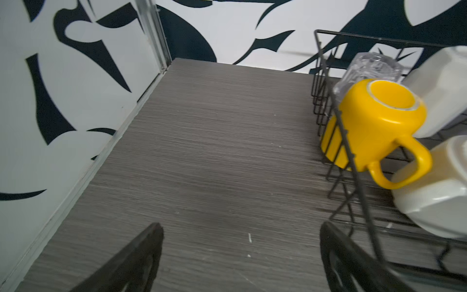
[INFO] the yellow mug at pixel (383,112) lateral offset from jaws: 5.7 inches to the right
[INFO] the yellow mug ahead of fingertips along the gripper's axis: 3.7 inches
